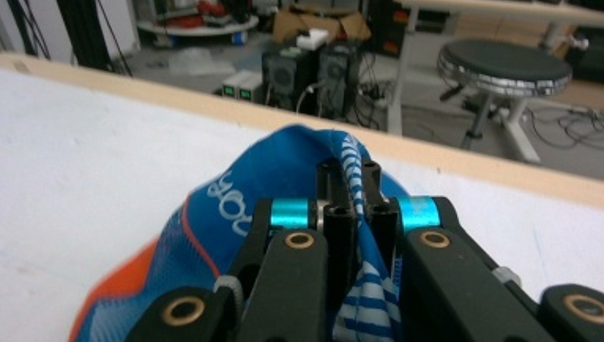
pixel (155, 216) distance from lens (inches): 9
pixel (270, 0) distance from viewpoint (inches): 123
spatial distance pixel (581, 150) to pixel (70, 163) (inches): 80
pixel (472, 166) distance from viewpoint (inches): 12
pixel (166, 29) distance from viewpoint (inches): 104
